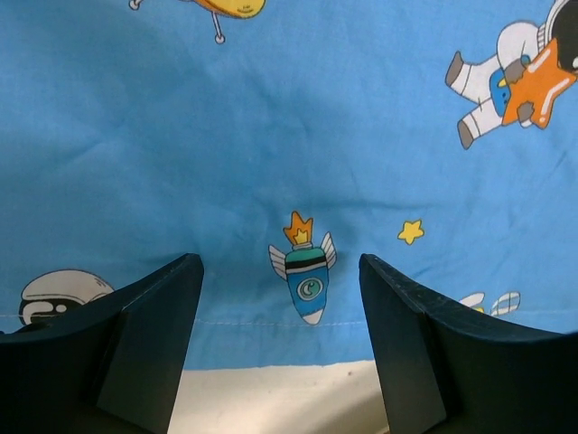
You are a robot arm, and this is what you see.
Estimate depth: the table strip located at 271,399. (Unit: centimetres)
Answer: 17.7
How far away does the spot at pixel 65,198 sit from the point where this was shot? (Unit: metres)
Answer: 0.129
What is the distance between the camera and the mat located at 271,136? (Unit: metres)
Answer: 0.137
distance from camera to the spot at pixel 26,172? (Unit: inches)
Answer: 4.9
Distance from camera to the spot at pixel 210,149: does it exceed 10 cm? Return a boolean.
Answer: True
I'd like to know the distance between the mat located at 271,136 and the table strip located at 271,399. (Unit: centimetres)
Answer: 12.9
